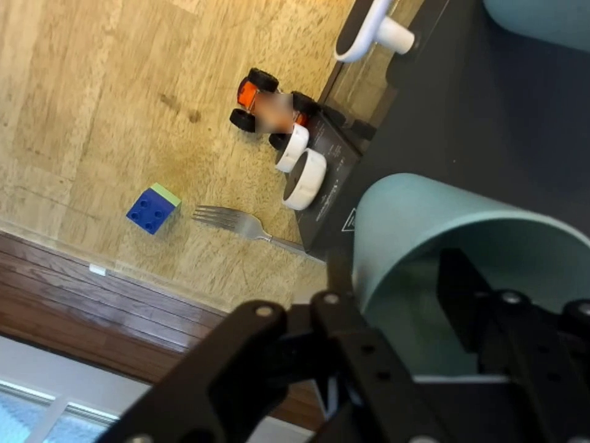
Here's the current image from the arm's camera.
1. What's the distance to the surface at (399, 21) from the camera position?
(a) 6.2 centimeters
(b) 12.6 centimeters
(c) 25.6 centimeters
c
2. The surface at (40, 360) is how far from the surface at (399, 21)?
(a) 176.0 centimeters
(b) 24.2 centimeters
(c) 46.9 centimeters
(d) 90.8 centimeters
a
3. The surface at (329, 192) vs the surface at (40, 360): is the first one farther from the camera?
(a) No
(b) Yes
a
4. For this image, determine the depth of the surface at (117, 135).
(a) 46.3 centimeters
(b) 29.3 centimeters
a
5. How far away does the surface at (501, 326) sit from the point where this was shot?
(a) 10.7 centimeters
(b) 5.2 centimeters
a
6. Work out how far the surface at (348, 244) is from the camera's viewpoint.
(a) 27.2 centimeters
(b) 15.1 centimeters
a
